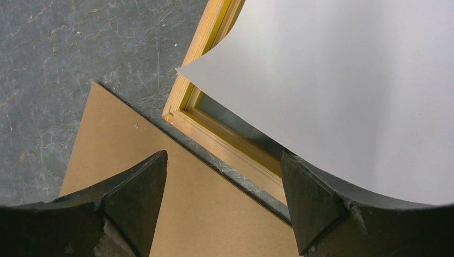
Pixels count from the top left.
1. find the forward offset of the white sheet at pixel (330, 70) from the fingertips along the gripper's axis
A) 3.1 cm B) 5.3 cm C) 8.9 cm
B
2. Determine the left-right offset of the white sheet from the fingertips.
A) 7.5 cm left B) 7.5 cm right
B
